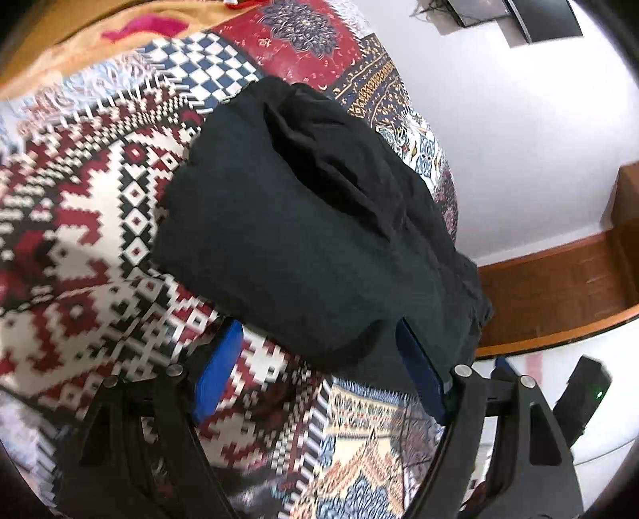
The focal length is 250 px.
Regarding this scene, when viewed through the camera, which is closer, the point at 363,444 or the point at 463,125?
the point at 363,444

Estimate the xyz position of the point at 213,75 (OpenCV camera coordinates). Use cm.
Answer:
(-8.3, -14.3, 13.9)

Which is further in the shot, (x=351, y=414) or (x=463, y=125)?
(x=463, y=125)

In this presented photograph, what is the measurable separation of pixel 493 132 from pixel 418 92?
18.91 inches

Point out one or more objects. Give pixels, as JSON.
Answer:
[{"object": "garment", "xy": [304, 224]}]

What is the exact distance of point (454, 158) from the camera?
1.192 meters

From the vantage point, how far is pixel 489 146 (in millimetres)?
1036

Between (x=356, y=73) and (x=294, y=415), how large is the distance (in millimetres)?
360

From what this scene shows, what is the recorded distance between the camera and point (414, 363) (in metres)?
0.083

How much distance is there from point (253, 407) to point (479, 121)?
144.4 centimetres

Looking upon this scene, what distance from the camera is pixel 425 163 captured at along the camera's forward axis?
1.439 ft

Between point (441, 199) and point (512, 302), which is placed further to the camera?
point (512, 302)

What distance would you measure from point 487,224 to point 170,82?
2001mm

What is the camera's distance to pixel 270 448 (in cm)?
9.1

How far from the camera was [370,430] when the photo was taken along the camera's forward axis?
159 mm

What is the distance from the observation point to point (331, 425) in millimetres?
125

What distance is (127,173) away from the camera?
7.6 centimetres

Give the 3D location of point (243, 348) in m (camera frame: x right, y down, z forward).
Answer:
(-0.035, 0.042, 0.104)
